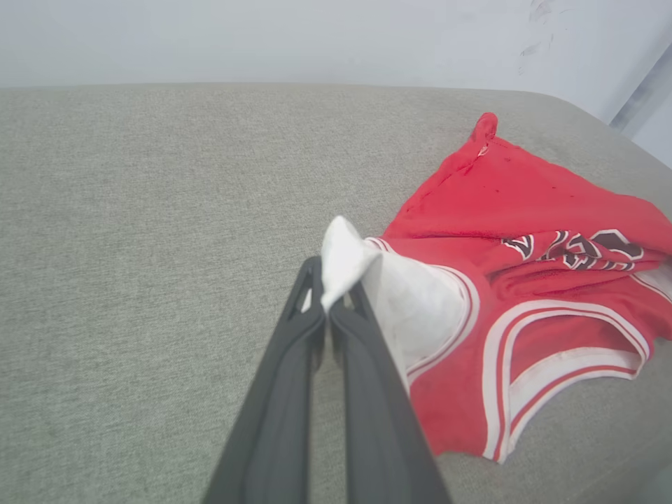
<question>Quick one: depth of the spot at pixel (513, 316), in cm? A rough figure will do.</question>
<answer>About 23 centimeters.</answer>
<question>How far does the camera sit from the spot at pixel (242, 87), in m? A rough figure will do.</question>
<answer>About 0.41 meters.</answer>
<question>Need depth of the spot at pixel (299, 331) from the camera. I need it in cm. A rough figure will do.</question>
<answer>About 7 centimeters.</answer>
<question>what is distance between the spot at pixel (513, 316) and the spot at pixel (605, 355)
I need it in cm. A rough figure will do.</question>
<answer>About 8 centimeters.</answer>
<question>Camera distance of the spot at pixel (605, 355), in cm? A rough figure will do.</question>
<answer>About 24 centimeters.</answer>
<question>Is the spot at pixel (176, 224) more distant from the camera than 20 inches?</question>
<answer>Nope.</answer>
